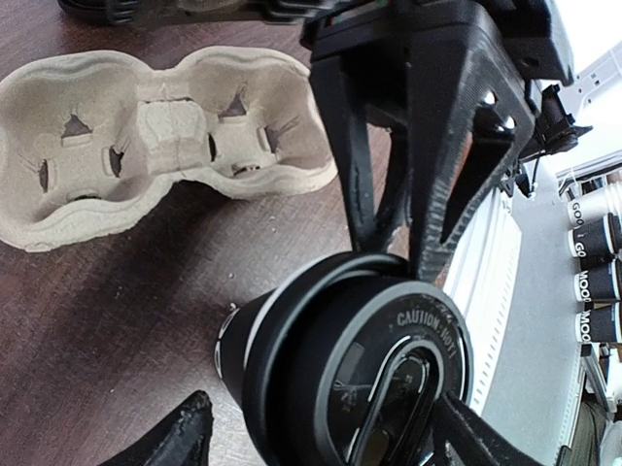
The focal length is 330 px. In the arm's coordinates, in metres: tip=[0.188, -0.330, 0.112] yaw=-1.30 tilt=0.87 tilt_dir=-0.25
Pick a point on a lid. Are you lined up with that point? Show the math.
Lid: at (389, 378)
Where the gripper would land if lowered vertically: (323, 412)
Offset right in the picture ~ 0.010 m
Offset up in the picture ~ 0.012 m
Picture right, in the arm's axes = (cos(yaw), sin(yaw)) = (cos(-1.30), sin(-1.30)) = (0.267, -0.964)
Picture up, in the arm's axes = (-sin(yaw), cos(yaw)) = (0.964, 0.267)
Move = offset right * picture right + offset up * picture up = 0.010 * (0.267, -0.964) + 0.012 * (0.964, 0.267) = (0.014, -0.006) m
Target = tip + move = (0.188, -0.330) + (0.014, -0.006) = (0.202, -0.336) m
Length of the move = sqrt(0.014**2 + (-0.006)**2) = 0.015 m
Lined up (within 0.02 m)? 0.015 < 0.02, so yes
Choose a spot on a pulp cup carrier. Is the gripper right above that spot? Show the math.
Pulp cup carrier: at (165, 146)
Where the gripper would land if lowered vertically: (323, 412)
Offset right in the picture ~ -0.057 m
Offset up in the picture ~ 0.112 m
Picture right, in the arm's axes = (cos(yaw), sin(yaw)) = (cos(-1.30), sin(-1.30)) = (0.267, -0.964)
Picture up, in the arm's axes = (-sin(yaw), cos(yaw)) = (0.964, 0.267)
Move = offset right * picture right + offset up * picture up = -0.057 * (0.267, -0.964) + 0.112 * (0.964, 0.267) = (0.093, 0.085) m
Target = tip + move = (0.188, -0.330) + (0.093, 0.085) = (0.281, -0.245) m
Length of the move = sqrt(0.093**2 + 0.085**2) = 0.126 m
Lined up (within 0.02 m)? 0.126 >= 0.02, so no
